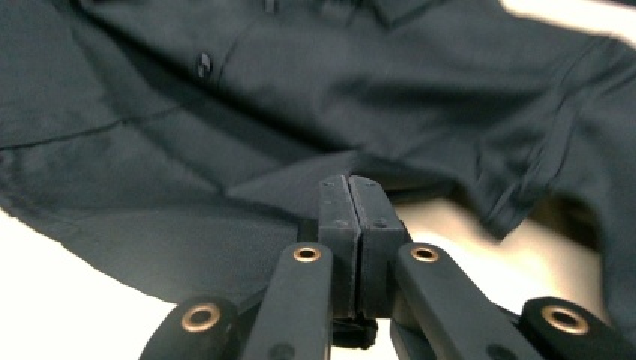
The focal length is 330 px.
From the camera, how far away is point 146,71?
25.5 cm

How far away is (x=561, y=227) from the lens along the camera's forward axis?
178 millimetres

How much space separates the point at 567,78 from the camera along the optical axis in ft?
0.803

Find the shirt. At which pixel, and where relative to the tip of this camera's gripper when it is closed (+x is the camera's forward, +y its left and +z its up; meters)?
(150, 209), offset (0.070, 0.102, -0.010)

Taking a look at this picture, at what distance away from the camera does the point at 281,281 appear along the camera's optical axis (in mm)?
61

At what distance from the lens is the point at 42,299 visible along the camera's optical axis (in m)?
0.161

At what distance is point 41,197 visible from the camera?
191mm

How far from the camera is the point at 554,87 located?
0.779 feet

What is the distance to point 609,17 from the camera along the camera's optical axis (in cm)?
29.7

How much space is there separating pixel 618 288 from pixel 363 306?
154 millimetres

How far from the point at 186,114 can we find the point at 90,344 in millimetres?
147

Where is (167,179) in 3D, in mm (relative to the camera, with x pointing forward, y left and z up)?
(196, 91, 0)

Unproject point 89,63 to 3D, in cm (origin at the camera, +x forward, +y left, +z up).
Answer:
(26.0, 18.3, 9.3)

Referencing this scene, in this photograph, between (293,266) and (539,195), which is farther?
(539,195)

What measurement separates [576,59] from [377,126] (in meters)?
0.186

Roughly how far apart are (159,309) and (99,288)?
0.038 m

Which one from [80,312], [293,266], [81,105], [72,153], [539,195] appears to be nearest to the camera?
[293,266]
